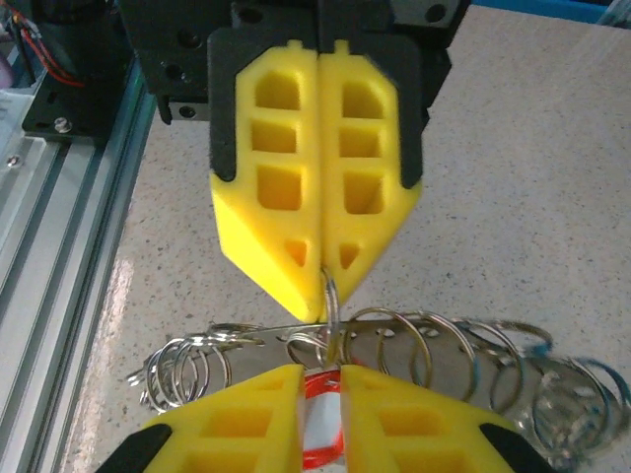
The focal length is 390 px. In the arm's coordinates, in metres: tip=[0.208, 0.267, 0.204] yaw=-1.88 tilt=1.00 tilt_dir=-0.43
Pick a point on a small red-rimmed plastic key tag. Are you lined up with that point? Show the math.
Small red-rimmed plastic key tag: pixel (320, 429)
Going straight down, the gripper lands at: (270, 434)
Error right in the picture ≈ 0.034 m
Error up in the picture ≈ 0.003 m
Picture right, in the arm's axes = (cos(yaw), sin(yaw)) = (cos(-1.88), sin(-1.88)) = (-0.304, -0.953)
Picture up, in the arm's axes = (-sin(yaw), cos(yaw)) = (0.953, -0.304)
Move = error right · picture right + error up · picture up = 0.034 · (-0.304, -0.953) + 0.003 · (0.953, -0.304) = (-0.007, -0.033) m
New position = tip + move = (0.208, 0.267) + (-0.007, -0.033) = (0.201, 0.234) m
Length of the move = √((-0.007)² + (-0.033)²) = 0.034 m
Lined up (within 0.02 m)? 0.034 ≥ 0.02, so no
